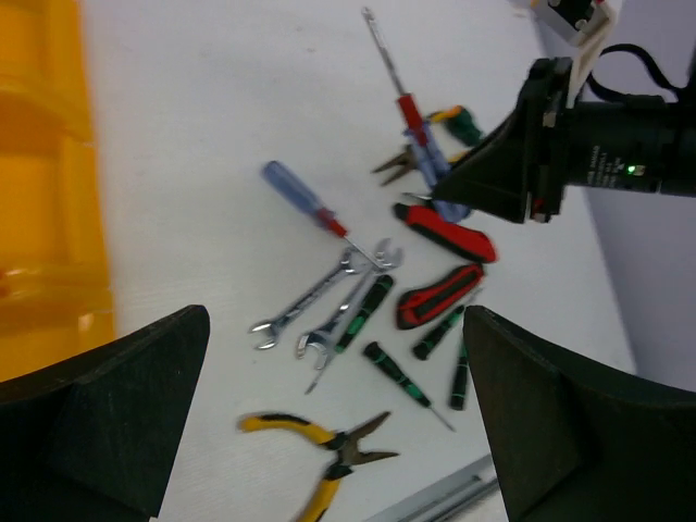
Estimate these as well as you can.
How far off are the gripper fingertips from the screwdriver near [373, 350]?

Approx. 10.8 inches.

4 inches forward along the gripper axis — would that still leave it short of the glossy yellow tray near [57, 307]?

No.

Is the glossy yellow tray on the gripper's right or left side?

Left.

